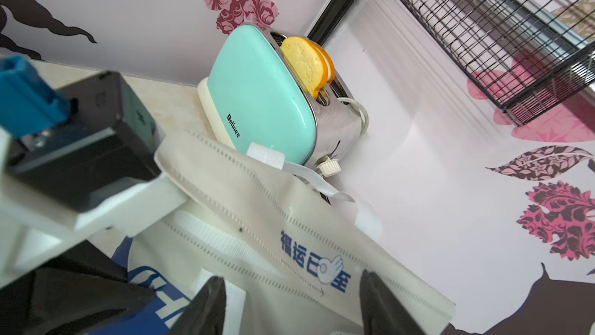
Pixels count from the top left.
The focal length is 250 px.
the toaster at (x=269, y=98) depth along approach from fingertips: 0.305 m.
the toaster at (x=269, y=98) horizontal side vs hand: Left.
